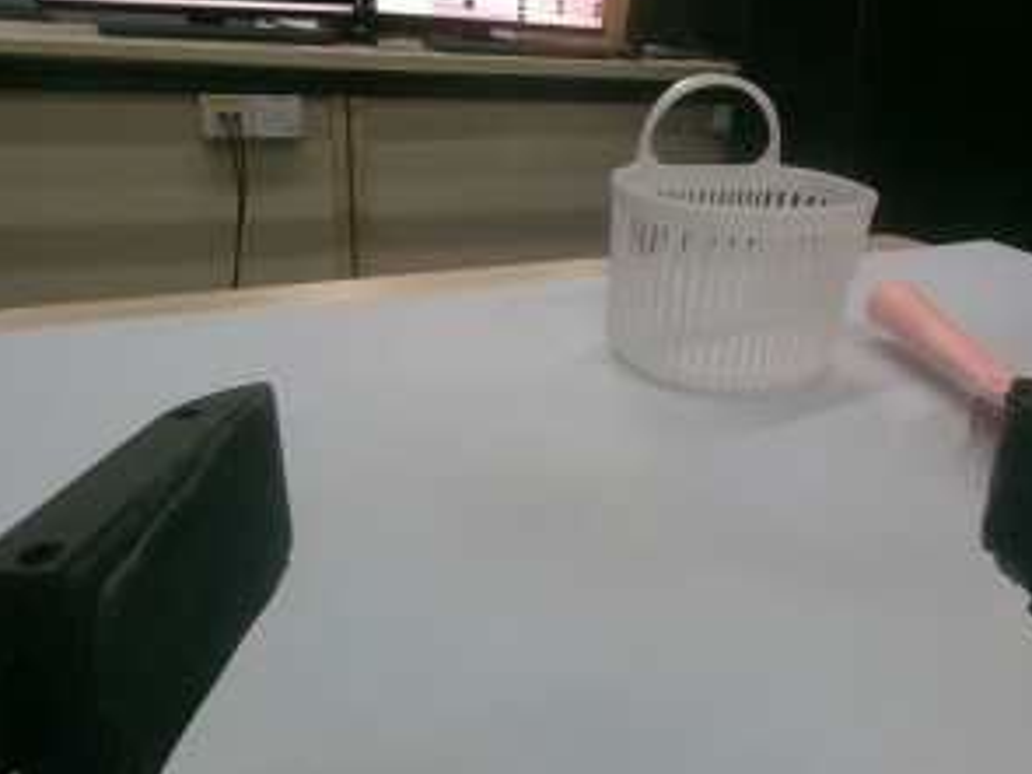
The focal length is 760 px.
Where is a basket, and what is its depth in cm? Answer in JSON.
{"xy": [736, 236], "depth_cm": 33.3}
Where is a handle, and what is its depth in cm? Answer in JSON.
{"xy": [711, 78], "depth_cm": 39.1}
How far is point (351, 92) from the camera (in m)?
1.38
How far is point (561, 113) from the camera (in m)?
1.57
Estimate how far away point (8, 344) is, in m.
0.37
